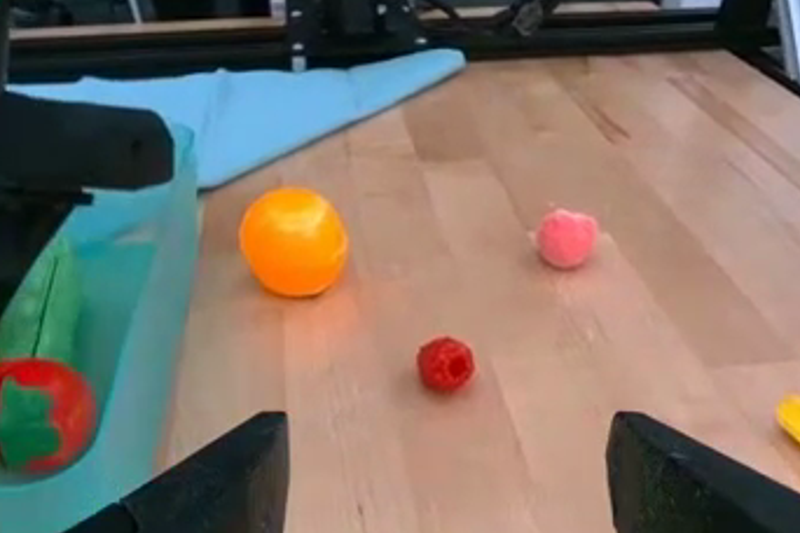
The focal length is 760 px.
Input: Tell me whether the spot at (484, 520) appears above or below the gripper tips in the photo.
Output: Below
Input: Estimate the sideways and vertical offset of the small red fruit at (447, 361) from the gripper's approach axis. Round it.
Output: Right: 2 cm, then down: 7 cm
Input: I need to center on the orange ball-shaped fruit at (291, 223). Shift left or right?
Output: Left
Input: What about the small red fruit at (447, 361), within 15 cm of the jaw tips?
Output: No
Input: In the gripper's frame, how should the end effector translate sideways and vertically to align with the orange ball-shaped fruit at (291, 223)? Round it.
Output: Left: 6 cm, then down: 3 cm
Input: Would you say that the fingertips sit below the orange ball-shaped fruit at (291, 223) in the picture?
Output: Yes
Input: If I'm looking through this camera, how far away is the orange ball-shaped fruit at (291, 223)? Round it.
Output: Roughly 37 cm
